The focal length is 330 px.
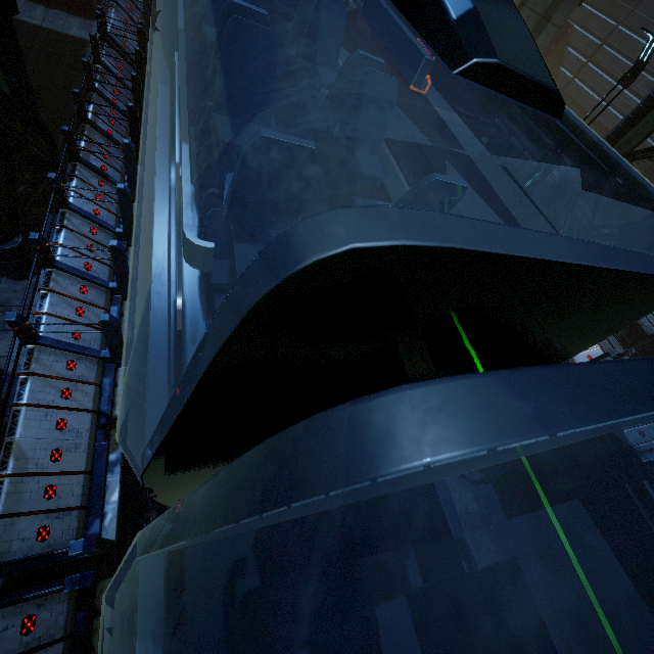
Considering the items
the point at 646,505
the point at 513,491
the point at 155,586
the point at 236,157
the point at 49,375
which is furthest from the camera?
the point at 513,491

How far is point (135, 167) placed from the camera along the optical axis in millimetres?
5926

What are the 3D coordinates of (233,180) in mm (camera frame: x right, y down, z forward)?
(-575, -901, 2010)

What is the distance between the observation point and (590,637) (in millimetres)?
6309

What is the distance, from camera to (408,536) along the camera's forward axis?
3686mm

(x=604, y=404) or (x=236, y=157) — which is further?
(x=236, y=157)

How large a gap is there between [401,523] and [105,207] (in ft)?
22.0

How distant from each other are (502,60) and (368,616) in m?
2.54

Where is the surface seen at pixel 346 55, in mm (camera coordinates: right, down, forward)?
(1141, -15531, 18719)

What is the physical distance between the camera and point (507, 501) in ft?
23.9

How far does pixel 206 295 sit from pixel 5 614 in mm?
3512

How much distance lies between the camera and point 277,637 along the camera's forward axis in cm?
283

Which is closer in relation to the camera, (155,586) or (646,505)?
(155,586)

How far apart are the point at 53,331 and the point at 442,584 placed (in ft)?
15.0

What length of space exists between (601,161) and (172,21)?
10.8 metres

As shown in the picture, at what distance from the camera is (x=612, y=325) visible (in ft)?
5.47

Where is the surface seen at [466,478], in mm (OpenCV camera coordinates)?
(3071, 3341, 7199)

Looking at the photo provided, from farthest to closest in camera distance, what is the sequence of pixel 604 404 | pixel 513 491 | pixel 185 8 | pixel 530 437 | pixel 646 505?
pixel 513 491 > pixel 185 8 > pixel 646 505 > pixel 604 404 > pixel 530 437

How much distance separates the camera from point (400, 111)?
49.4ft

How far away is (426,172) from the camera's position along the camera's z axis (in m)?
13.2

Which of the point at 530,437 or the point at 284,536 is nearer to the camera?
the point at 530,437

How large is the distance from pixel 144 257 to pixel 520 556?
959cm

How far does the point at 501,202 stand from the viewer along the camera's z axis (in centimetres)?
1280
